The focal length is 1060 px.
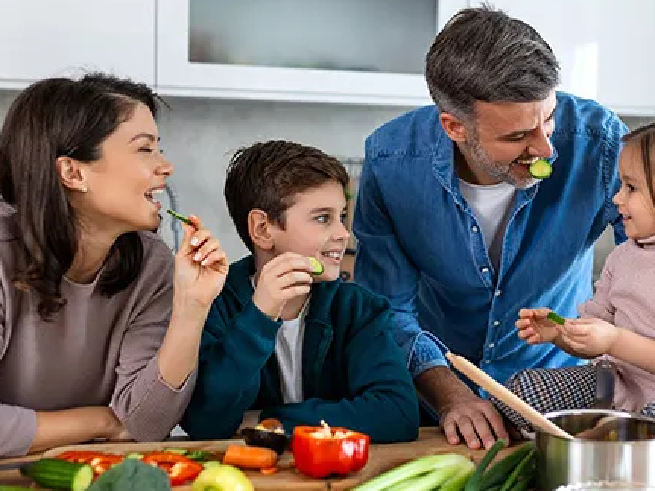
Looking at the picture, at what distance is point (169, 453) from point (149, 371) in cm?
28

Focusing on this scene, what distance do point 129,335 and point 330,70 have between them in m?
1.78

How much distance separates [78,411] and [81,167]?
39 cm

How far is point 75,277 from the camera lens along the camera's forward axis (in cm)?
173

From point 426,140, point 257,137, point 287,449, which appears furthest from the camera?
point 257,137

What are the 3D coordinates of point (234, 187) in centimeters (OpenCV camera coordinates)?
(-17, -11, 199)

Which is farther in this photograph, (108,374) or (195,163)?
(195,163)

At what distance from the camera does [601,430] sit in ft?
4.56

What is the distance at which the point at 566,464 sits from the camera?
1288mm

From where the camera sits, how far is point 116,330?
5.66ft

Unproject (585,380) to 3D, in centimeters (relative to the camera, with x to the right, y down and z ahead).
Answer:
(41, 22, 168)

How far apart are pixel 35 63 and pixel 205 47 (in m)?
0.50

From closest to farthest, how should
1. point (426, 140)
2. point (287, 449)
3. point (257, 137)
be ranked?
point (287, 449) < point (426, 140) < point (257, 137)

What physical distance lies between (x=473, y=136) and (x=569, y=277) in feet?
1.46

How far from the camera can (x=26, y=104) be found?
174 centimetres

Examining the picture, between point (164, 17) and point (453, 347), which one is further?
point (164, 17)

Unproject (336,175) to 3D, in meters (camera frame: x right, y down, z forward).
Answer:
(0.02, -0.13, 1.95)

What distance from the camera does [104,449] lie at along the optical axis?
148 centimetres

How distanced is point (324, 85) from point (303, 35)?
6.6 inches

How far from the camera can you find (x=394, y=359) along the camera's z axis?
180 centimetres

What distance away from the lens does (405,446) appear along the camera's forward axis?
5.13 ft

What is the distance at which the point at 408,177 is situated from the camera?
2.19 meters

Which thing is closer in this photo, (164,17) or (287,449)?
(287,449)
